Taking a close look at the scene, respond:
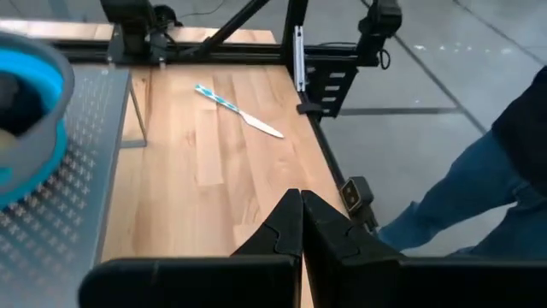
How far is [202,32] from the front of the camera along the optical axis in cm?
78.1

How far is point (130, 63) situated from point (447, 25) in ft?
13.24

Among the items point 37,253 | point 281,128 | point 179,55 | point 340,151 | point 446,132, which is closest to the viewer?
point 37,253

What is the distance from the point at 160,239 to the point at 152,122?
0.24 meters

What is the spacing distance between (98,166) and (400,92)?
2.42m

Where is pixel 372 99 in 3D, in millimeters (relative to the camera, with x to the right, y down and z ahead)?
(759, -448, 2174)

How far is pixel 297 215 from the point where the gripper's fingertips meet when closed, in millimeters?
28

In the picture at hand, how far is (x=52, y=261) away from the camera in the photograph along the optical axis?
0.23 m

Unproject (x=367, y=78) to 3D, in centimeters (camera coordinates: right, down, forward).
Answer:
(78.6, -66.7, 235.5)

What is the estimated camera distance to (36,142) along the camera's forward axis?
0.661 ft

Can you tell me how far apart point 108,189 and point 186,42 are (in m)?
0.54

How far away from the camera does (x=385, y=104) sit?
2.16 metres

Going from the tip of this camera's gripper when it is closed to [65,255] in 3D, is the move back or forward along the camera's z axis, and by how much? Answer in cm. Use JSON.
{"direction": "forward", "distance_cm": 11.9}

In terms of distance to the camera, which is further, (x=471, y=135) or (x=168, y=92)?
(x=471, y=135)

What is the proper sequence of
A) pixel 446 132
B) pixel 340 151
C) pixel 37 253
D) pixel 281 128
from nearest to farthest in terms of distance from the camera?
pixel 37 253
pixel 281 128
pixel 340 151
pixel 446 132

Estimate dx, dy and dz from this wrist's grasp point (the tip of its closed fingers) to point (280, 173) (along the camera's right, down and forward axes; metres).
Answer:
(-0.001, 0.012, 0.403)

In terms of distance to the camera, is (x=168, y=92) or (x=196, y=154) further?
(x=168, y=92)

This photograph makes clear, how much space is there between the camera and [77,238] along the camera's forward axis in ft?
0.78

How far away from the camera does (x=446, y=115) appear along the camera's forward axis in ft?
7.21

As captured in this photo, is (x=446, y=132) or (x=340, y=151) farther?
(x=446, y=132)

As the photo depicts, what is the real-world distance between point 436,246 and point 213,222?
1.37 m

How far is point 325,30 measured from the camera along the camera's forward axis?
2826 millimetres

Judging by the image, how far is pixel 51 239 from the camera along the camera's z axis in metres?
0.23

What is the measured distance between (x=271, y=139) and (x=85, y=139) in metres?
0.33

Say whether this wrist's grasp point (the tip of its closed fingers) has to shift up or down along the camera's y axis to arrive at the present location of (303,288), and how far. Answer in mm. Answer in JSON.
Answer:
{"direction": "down", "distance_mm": 168}

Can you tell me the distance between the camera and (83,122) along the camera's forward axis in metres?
0.32

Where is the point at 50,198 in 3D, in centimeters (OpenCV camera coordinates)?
(-21.0, 3.9, 25.6)
